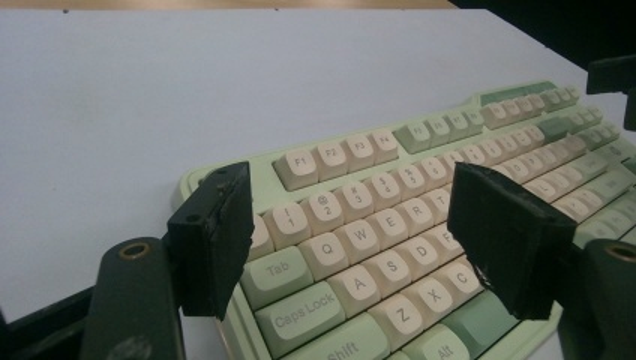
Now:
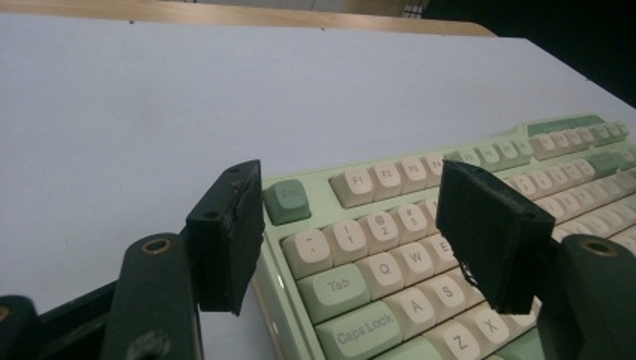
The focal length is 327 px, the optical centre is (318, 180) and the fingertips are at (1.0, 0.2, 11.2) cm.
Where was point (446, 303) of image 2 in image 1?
[389, 278]
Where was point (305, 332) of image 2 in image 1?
[243, 319]
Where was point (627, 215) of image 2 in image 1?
[574, 177]
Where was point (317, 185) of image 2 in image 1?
[259, 169]
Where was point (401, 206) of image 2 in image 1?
[345, 184]
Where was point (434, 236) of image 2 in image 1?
[381, 211]
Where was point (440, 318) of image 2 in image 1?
[385, 293]
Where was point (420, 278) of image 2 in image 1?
[366, 255]
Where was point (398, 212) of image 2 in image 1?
[342, 190]
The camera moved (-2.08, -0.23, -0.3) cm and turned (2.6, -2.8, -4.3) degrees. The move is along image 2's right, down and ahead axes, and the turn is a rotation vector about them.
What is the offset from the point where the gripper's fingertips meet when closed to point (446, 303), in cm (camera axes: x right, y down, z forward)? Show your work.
Same point in image 1: (389, 278)
Lens distortion: small
Without the rotation = (389, 278) rotated by (-2.6, 2.8, 4.3) degrees = (399, 301)
Parallax in x = 399 − 446 = -47 px
Pixels from centre = 399 − 318 = 81 px
Depth = (focal length × move right − pixels from centre × move ahead) / parallax = (327 × (-2.08) − 81 × (-0.3)) / (-47) = (-680.16 − (-24.3)) / (-47) = -655.86 / (-47) = 14.0 cm
Right of the camera = (x − centre x) × depth / focal length = (446 − 318) × 14.0 / 327 = 5.5 cm
Down from the camera = (y − centre y) × depth / focal length = (303 − 180) × 14.0 / 327 = 5.3 cm
Offset = (right, down, depth) − fingertips = (5.5, 5.3, 14.0) − (1.0, 0.2, 11.2) = (4.5, 5.1, 2.8) cm
Would closing now pinch that exact spot? no
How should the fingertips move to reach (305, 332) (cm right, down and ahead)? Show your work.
Same point in image 1: (243, 319)
Lens distortion: small
Without the rotation = (243, 319) rotated by (-2.6, 2.8, 4.3) degrees = (247, 330)
Parallax in x = 247 − 305 = -58 px
Pixels from centre = 247 − 318 = -71 px
Depth = (focal length × move right − pixels from centre × move ahead) / parallax = (327 × (-2.08) − (-71) × (-0.3)) / (-58) = (-680.16 − 21.3) / (-58) = -701.46 / (-58) = 12.1 cm
Right of the camera = (x − centre x) × depth / focal length = (305 − 318) × 12.1 / 327 = -0.5 cm
Down from the camera = (y − centre y) × depth / focal length = (332 − 180) × 12.1 / 327 = 5.6 cm
Offset = (right, down, depth) − fingertips = (-0.5, 5.6, 12.1) − (1.0, 0.2, 11.2) = (-1.5, 5.4, 0.9) cm
Would closing now pinch that exact spot? no
